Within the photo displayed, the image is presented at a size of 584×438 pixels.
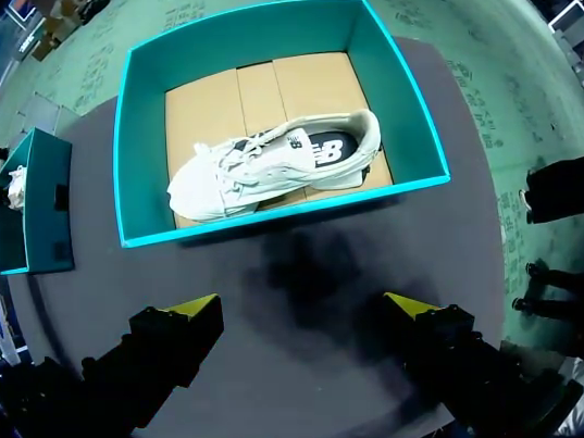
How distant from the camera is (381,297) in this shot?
1.099 feet

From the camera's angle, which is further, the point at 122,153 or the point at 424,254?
the point at 424,254

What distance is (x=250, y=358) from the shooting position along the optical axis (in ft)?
1.085

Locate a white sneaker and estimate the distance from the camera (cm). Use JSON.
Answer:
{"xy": [274, 166], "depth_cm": 23.0}

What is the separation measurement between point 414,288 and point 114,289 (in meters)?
0.554

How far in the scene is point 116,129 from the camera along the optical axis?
8.14 inches

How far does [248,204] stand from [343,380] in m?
0.338

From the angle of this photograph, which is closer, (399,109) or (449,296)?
(399,109)

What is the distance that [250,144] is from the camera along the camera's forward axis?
0.844 ft

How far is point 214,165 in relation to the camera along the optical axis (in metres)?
0.259

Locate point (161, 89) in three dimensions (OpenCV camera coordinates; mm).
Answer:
(-243, -235, 326)

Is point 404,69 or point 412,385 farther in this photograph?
point 412,385

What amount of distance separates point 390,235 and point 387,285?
81mm

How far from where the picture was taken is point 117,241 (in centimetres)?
34.2

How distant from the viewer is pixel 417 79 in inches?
14.04

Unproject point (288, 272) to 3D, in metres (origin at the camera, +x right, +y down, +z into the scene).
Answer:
(-0.005, 0.079, 0.339)

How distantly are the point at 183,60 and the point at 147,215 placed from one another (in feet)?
0.844

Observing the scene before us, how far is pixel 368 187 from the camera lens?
1.114 ft
